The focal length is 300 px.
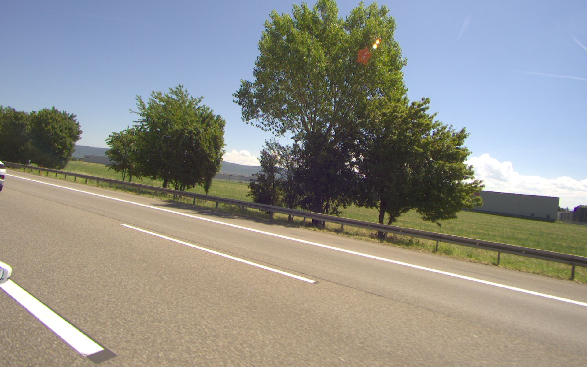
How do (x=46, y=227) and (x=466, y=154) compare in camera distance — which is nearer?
(x=46, y=227)

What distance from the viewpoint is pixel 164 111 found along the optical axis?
2710 centimetres

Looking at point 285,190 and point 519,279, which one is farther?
point 285,190

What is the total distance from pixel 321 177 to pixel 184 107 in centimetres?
1743

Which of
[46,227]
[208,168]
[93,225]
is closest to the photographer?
[46,227]

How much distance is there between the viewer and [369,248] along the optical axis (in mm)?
10337

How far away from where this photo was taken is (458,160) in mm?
17052

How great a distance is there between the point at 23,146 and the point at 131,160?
102 ft

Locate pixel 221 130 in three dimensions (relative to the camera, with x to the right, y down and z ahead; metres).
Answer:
(-7.10, -5.71, 29.38)

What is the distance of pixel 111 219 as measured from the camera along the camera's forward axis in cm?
932

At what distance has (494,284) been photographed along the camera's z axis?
296 inches

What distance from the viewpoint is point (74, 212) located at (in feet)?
31.8

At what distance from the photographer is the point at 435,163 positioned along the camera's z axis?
16686 millimetres

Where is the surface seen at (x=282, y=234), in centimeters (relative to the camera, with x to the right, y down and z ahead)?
(-45, 150, 1107)

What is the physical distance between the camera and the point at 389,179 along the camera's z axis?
17216 millimetres

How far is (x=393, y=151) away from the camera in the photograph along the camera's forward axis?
54.9 ft

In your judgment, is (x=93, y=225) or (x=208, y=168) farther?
(x=208, y=168)

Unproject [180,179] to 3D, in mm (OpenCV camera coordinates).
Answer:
(-9834, -1023, 26047)

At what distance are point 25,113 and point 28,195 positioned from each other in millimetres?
51274

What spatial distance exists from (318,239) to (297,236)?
74 centimetres

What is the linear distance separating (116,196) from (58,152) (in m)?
31.9

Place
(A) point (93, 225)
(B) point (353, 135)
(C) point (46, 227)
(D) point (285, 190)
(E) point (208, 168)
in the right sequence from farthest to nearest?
(E) point (208, 168)
(D) point (285, 190)
(B) point (353, 135)
(A) point (93, 225)
(C) point (46, 227)

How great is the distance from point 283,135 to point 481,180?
13058 millimetres
